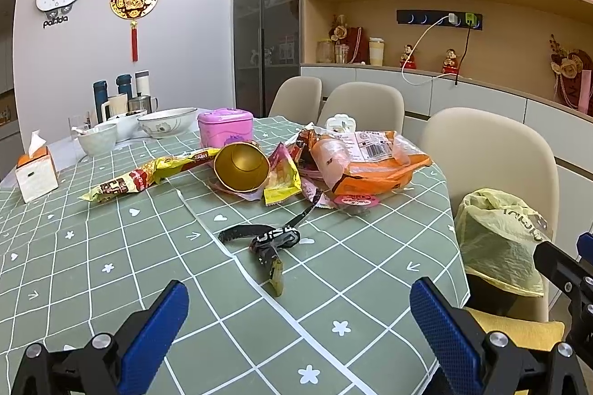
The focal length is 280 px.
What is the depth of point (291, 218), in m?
0.32
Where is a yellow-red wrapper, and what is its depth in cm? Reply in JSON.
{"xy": [137, 181], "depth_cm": 36.6}
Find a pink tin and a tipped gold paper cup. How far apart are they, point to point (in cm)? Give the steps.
Pink tin: pixel (224, 128), depth ≈ 40.8 cm
Tipped gold paper cup: pixel (240, 167), depth ≈ 37.1 cm
Gap across the image ≈ 7.7 cm
Depth gap = 40.8 - 37.1 = 3.7 cm
Total distance = √(gap across the image² + depth gap²) = √(7.7² + 3.7²) = 8.5 cm
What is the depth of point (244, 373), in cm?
14.9
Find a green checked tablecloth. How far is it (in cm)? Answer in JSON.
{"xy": [73, 271], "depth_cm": 21.3}
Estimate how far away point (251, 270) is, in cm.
23.6
